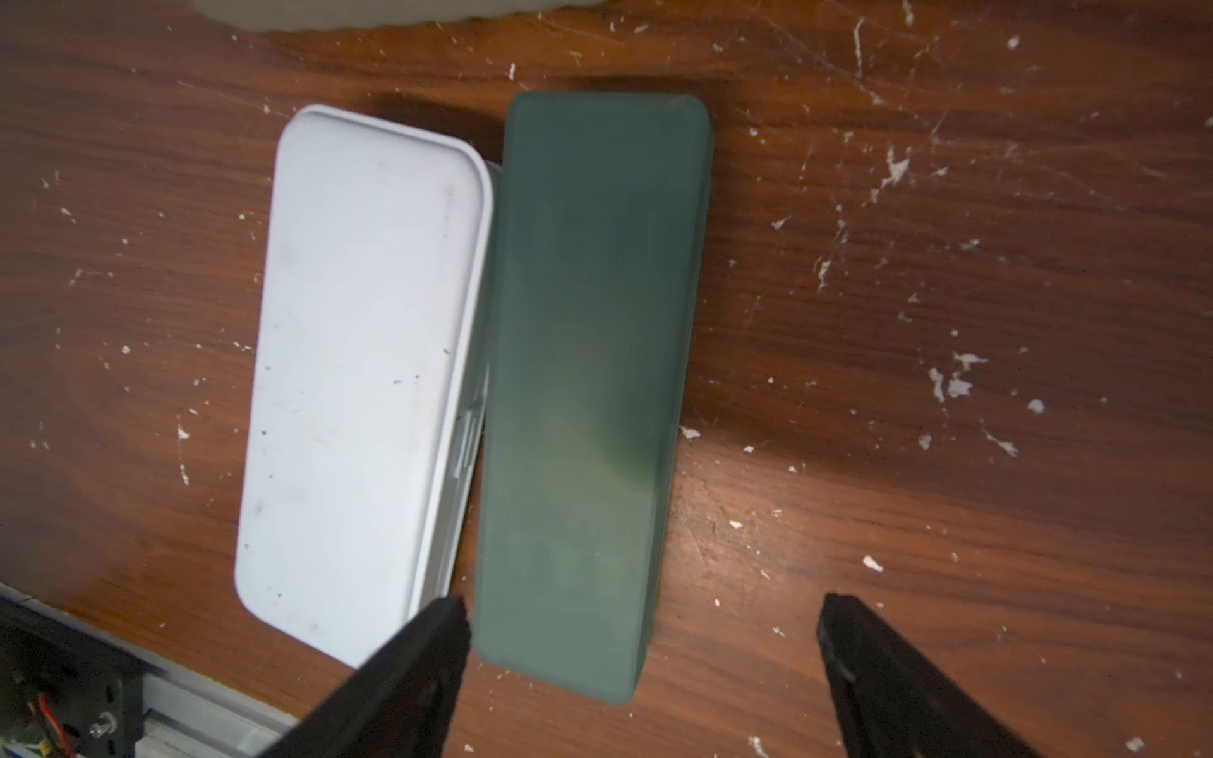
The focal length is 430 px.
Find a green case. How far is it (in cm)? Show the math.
Pixel: (600, 222)
Opposite edges: (546, 680), (615, 94)
Span in pixels = √((615 - 546)² + (680 - 94)²) = 590 px
Actual span ≈ 19.5 cm
Depth = focal length × actual span / span in pixels = 430 × 19.5 / 590 = 14.2 cm
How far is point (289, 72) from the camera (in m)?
0.194
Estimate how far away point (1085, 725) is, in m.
0.147
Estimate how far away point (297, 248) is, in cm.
16.4
